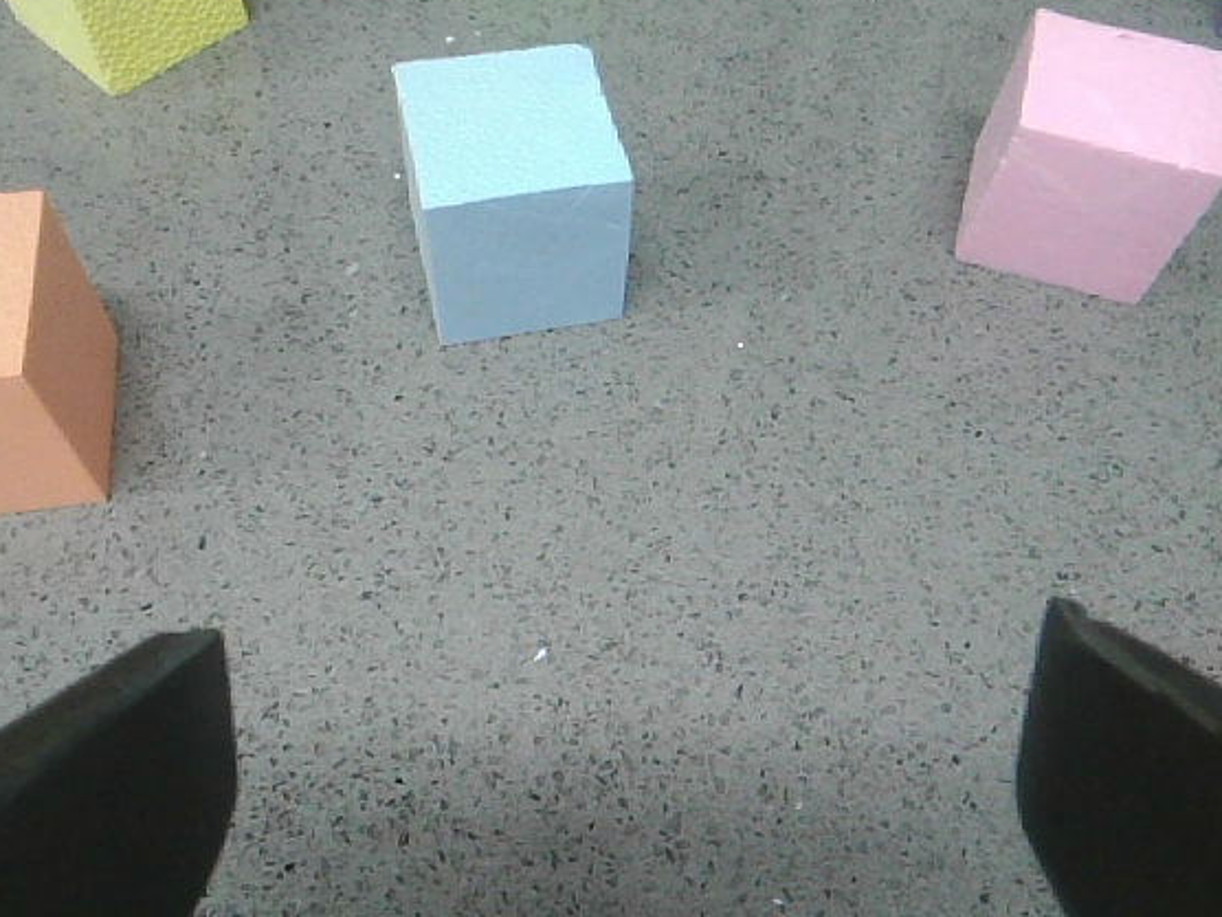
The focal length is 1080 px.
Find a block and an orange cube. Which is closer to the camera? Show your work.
Block: at (1100, 163), depth ~ 32.4 cm
Orange cube: at (16, 324), depth ~ 25.9 cm
Compare the depths: 25.9 < 32.4
Closer to the camera: orange cube
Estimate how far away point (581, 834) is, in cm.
26.3
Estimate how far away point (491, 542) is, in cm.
30.4
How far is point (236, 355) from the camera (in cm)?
33.2
